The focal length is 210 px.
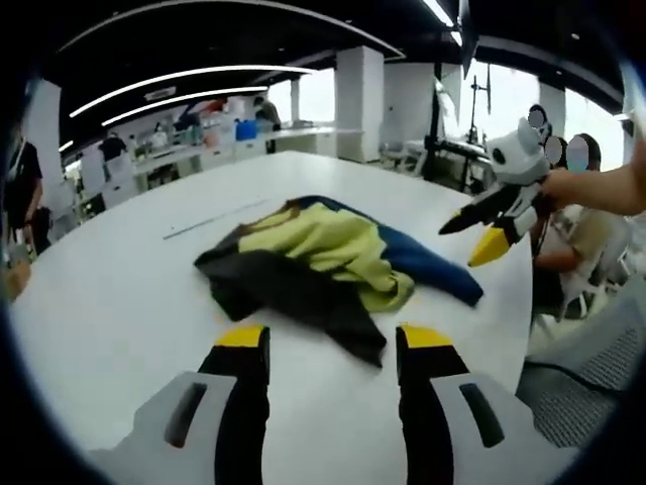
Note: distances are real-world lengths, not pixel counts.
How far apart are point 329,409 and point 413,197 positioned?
1.678ft

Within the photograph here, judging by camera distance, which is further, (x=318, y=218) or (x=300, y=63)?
(x=300, y=63)

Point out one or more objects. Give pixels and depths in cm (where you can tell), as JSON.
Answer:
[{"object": "worktop", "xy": [111, 303]}, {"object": "garment", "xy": [323, 258], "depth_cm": 23.7}]

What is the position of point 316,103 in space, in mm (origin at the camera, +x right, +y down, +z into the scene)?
(-402, -3499, 4789)

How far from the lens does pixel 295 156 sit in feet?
3.329

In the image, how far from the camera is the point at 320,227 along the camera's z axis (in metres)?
0.244

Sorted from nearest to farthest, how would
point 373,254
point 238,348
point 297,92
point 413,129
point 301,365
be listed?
point 238,348, point 301,365, point 373,254, point 413,129, point 297,92

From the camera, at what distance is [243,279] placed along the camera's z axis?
0.688 ft

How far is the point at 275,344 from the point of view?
186 mm

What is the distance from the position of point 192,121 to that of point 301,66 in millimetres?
3325

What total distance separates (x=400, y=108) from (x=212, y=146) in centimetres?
396.5

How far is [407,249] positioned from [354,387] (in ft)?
0.621

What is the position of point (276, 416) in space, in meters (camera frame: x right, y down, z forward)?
(-0.045, 0.142, 0.122)

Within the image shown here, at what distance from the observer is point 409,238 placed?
0.317 metres

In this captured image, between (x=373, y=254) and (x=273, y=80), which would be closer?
(x=373, y=254)

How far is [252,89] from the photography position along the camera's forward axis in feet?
16.743

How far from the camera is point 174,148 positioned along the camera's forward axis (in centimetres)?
372.2

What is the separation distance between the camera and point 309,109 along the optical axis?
5.002 m
